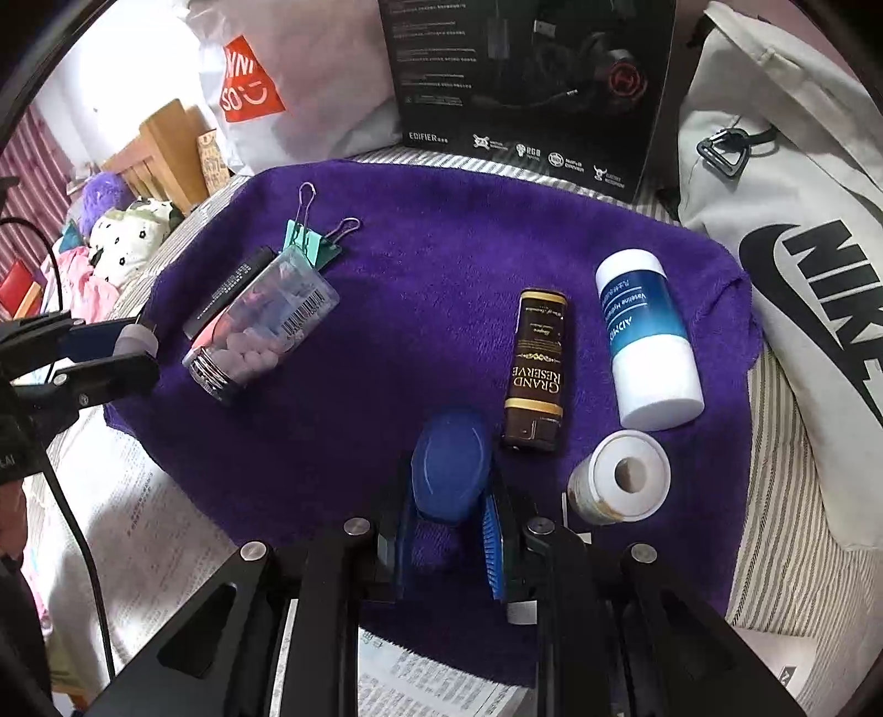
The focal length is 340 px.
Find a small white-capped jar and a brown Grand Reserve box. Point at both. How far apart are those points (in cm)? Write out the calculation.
Small white-capped jar: pixel (620, 486), depth ≈ 9.3 cm
Brown Grand Reserve box: pixel (535, 363), depth ≈ 13.4 cm
Offset in the image plane ≈ 4.4 cm
Depth offset = 13.4 - 9.3 = 4.1 cm
Distance = sqrt(offset in the image plane^2 + depth offset^2) = sqrt(4.4^2 + 4.1^2) = 6.0 cm
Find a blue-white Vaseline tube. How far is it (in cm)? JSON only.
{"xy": [645, 342], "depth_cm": 10.7}
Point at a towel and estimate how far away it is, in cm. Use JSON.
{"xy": [419, 287], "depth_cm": 17.0}
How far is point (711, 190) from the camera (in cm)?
14.0
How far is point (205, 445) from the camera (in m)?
0.14
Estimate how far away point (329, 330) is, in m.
0.16
